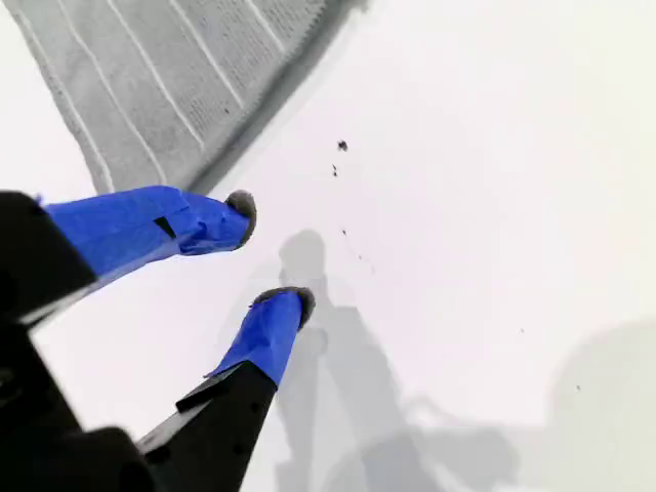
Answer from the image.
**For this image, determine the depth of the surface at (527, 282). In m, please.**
The camera is 0.143 meters from the surface at (527, 282).

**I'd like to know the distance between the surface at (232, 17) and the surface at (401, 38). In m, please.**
Approximately 0.080 meters.

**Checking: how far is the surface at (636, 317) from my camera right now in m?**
About 0.129 meters from the camera.

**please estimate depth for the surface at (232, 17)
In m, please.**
Maybe 0.198 meters.

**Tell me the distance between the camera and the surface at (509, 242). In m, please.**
I'd estimate 0.145 meters.

